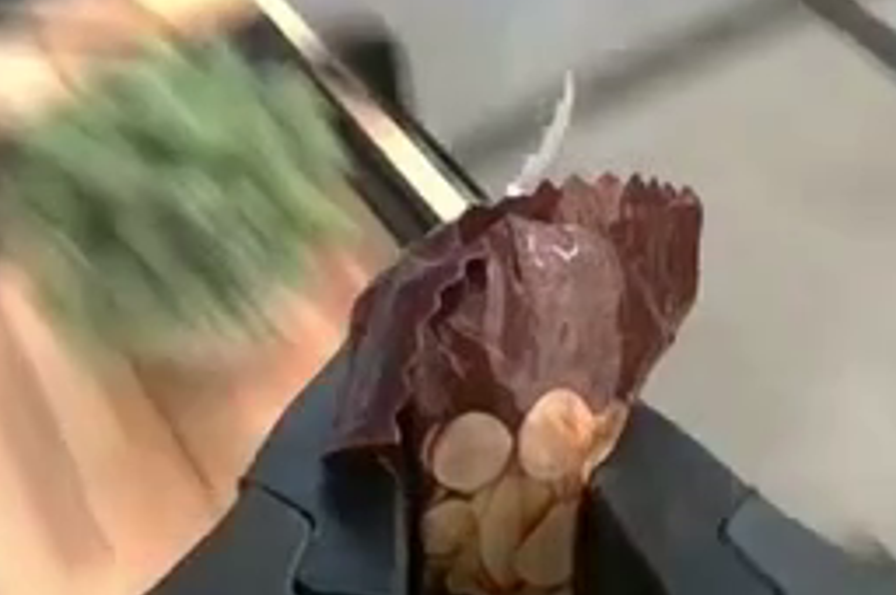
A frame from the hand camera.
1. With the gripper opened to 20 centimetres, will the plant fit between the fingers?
Yep
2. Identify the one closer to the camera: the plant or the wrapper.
It's the wrapper.
